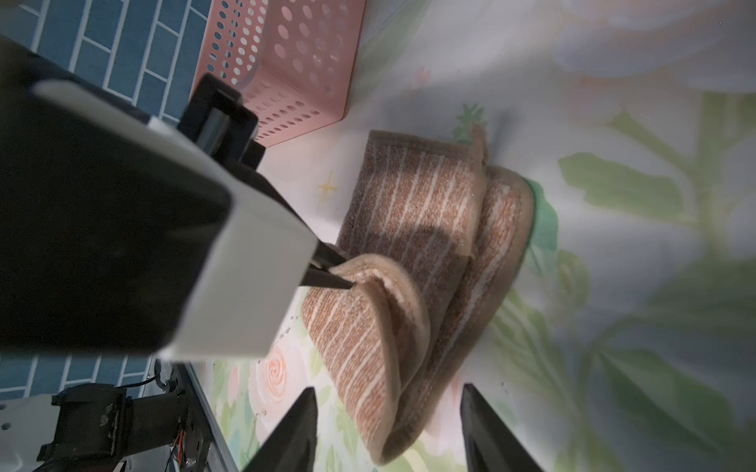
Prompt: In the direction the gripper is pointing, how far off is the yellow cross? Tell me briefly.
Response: I'd say 18.5 cm.

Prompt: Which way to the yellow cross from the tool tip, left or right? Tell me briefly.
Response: left

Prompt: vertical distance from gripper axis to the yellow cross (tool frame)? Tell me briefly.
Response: About 1.8 cm up.

